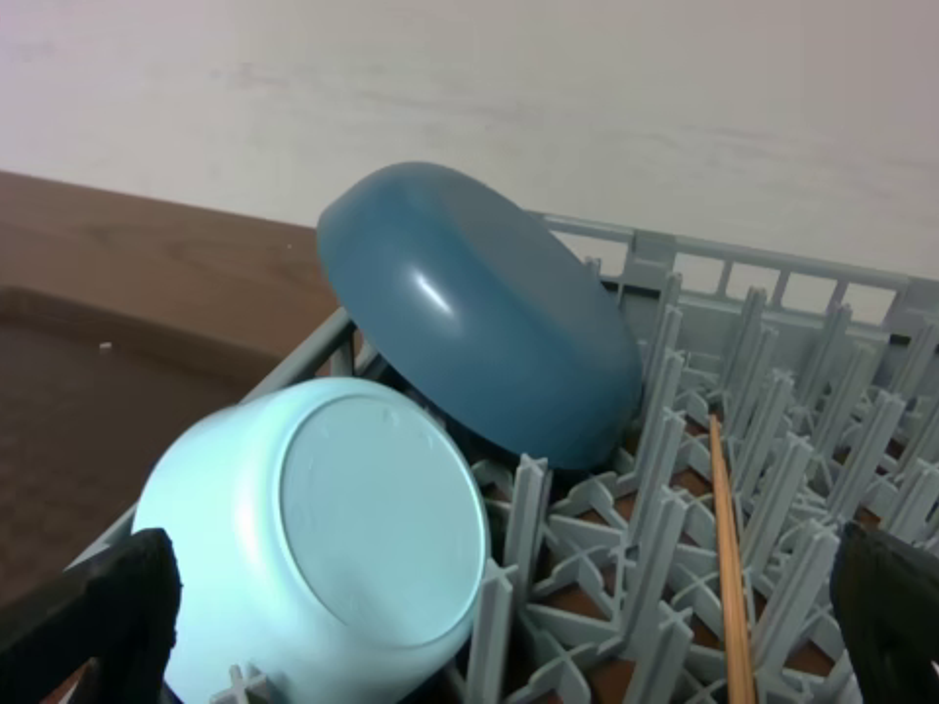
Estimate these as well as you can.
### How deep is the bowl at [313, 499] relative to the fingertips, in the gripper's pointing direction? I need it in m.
0.075 m

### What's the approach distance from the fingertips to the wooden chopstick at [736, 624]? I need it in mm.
121 mm

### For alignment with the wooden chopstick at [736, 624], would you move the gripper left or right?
right

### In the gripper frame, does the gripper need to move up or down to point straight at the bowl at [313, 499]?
down

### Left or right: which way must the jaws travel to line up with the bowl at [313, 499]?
left

